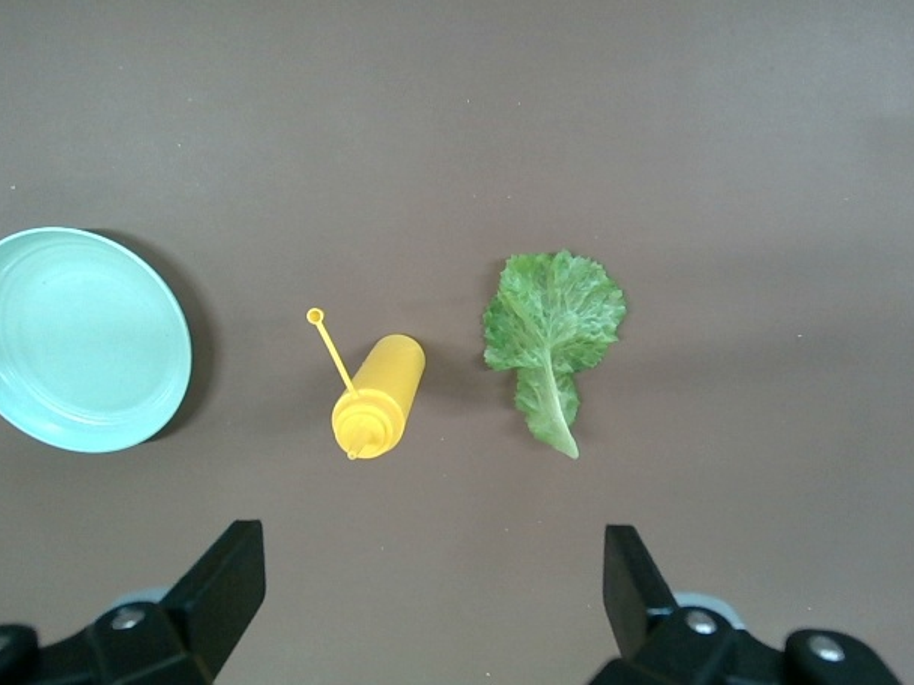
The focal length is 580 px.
* **the yellow squeeze bottle near 378,398 horizontal side vs hand:** left
* **gripper line-up move for the green lettuce leaf near 553,332 (m):** 0.08 to the right, 0.02 up
* **the yellow squeeze bottle near 378,398 distance to camera (m):** 0.37
